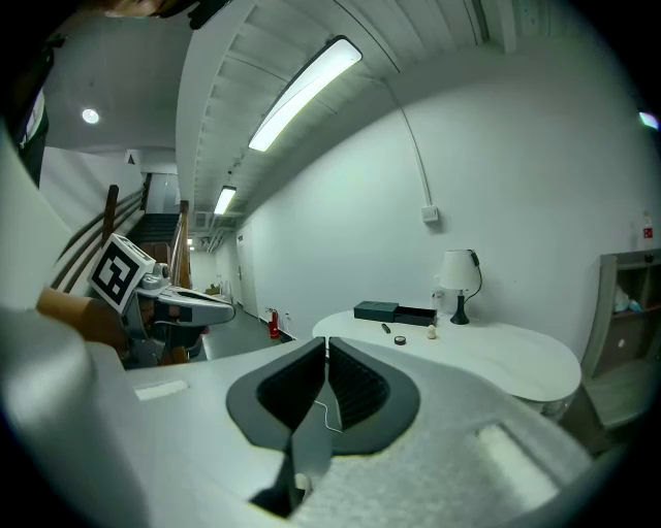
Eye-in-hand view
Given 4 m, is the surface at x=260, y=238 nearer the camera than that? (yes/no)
yes
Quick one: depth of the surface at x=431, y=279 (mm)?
822 mm
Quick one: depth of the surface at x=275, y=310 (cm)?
226.4 cm
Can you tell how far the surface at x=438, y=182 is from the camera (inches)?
28.8 in
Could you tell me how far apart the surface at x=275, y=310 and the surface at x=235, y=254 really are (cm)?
257.9 cm
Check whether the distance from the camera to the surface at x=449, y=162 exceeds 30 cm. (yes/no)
yes
